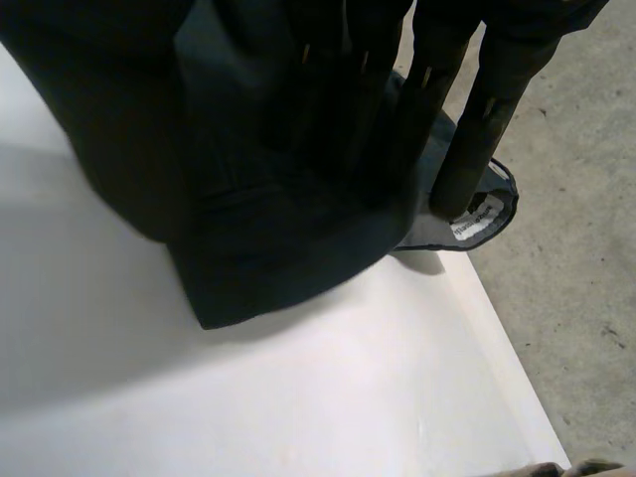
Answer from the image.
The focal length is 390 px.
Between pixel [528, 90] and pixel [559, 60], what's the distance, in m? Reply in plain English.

Between pixel [528, 90] and pixel [559, 60], the distance is 0.049 m.

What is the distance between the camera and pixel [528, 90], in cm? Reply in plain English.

From the lens, pixel [528, 90] is about 52.1 cm away.

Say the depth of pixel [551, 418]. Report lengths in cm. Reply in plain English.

Pixel [551, 418] lies at roughly 48.5 cm from the camera.

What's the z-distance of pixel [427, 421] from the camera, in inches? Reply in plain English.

The range from the camera to pixel [427, 421] is 8.4 in.

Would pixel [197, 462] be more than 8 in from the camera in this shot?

no

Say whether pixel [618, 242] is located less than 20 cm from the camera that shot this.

no

